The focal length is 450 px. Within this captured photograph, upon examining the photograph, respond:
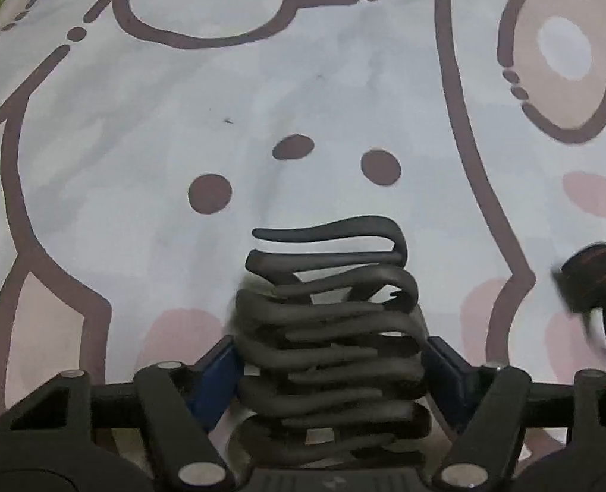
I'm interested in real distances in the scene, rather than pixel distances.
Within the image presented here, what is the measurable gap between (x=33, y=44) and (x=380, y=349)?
10.62 inches

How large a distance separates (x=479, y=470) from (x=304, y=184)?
15.6cm

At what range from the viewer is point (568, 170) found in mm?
210

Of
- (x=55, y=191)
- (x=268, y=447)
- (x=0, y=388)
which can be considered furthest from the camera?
(x=55, y=191)

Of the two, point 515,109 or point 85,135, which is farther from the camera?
point 515,109

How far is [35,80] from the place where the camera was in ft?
0.690

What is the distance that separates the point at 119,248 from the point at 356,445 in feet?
0.414

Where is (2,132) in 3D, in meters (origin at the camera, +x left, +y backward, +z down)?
(0.167, -0.196, -0.061)

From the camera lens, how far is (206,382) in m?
0.110

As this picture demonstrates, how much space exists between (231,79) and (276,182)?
0.068 metres

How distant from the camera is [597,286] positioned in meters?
0.170

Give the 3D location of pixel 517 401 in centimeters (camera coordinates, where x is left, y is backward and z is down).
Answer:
(-4.4, -8.0, 3.3)

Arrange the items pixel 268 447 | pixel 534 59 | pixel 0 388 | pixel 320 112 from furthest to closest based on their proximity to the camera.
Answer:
pixel 534 59 → pixel 320 112 → pixel 0 388 → pixel 268 447

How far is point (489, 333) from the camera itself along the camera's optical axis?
0.571 ft

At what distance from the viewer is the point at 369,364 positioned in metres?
0.125

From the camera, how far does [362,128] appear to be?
21.2cm

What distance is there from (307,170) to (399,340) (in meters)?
0.099

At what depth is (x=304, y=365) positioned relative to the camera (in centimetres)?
12.4

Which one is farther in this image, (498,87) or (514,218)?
(498,87)

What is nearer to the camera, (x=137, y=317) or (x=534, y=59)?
(x=137, y=317)

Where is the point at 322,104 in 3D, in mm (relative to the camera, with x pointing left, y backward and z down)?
(-9, -217, -72)

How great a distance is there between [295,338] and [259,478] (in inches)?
2.69

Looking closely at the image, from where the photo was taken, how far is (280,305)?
0.429 feet
